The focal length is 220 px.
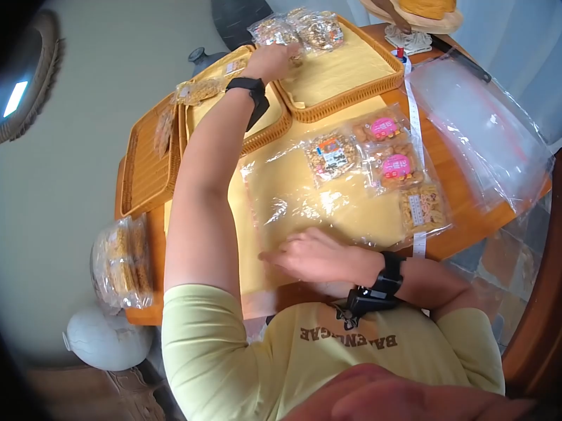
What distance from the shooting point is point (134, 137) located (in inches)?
23.52

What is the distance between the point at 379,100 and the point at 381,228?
0.24 meters

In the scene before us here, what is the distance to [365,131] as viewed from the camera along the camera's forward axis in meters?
0.33

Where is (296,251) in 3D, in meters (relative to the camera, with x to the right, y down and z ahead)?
(0.019, 0.052, 0.272)

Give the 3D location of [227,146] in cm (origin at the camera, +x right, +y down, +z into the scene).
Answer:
(-6.3, -7.4, 23.6)

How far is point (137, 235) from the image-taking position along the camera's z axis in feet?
1.44

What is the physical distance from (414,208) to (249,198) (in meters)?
0.28

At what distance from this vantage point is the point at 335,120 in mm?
355

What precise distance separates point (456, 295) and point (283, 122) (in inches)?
15.64

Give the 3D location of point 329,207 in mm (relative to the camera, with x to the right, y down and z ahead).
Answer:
(77, -5, 334)

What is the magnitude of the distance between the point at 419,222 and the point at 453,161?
0.425 ft

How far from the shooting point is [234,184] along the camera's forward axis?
1.314 feet

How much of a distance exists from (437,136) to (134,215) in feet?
2.27

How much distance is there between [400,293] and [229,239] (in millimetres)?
224

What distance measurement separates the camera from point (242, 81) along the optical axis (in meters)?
0.26

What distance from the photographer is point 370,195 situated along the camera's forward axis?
1.019ft

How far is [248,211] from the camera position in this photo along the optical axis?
1.262 ft

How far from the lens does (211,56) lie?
1.05m
